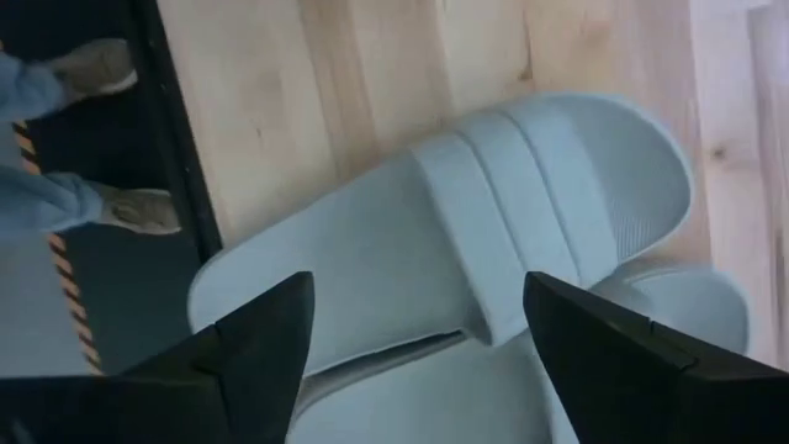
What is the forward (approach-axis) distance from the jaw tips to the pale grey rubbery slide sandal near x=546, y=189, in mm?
approx. 70mm
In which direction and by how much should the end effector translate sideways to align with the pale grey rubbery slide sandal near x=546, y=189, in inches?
right by 2.2in
